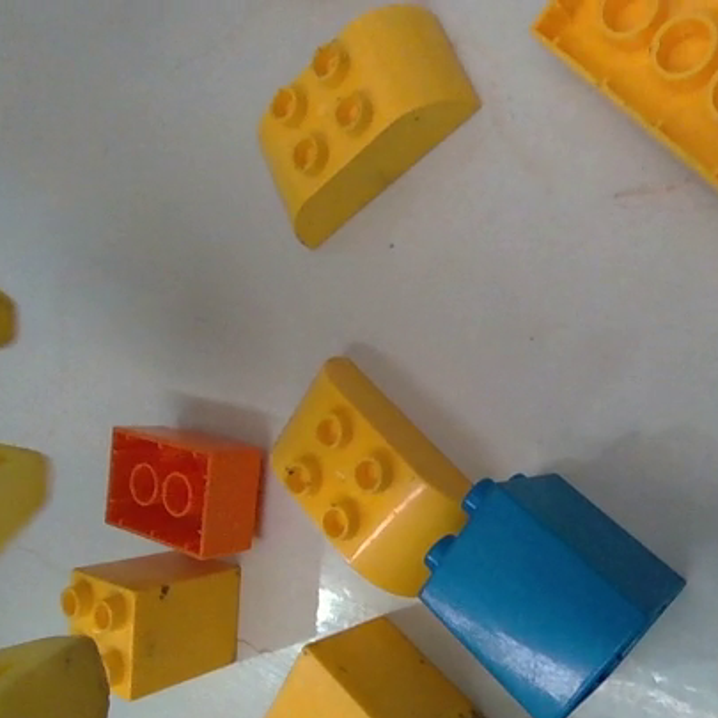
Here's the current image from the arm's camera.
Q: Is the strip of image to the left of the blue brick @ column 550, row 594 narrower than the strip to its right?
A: no
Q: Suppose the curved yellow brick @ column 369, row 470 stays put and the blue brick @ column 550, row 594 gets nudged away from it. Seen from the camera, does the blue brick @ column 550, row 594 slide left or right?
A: right
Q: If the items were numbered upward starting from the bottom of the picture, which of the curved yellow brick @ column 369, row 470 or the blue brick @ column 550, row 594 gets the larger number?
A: the curved yellow brick
